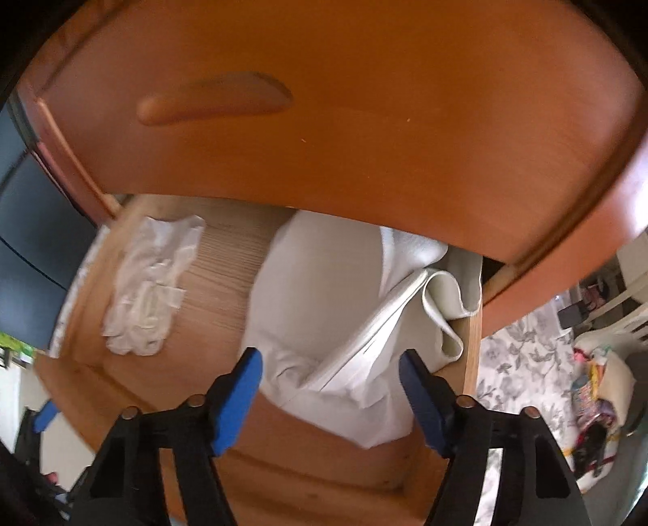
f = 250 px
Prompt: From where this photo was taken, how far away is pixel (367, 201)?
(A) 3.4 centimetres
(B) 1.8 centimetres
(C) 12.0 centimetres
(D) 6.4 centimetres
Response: C

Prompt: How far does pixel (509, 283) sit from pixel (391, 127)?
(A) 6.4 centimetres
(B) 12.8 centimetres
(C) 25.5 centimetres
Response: B

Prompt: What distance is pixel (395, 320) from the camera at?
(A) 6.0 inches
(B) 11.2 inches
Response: A

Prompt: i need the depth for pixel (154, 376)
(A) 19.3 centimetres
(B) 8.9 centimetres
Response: A

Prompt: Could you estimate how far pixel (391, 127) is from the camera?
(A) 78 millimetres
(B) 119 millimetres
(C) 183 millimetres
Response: A

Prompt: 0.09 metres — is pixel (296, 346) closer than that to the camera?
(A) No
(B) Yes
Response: A

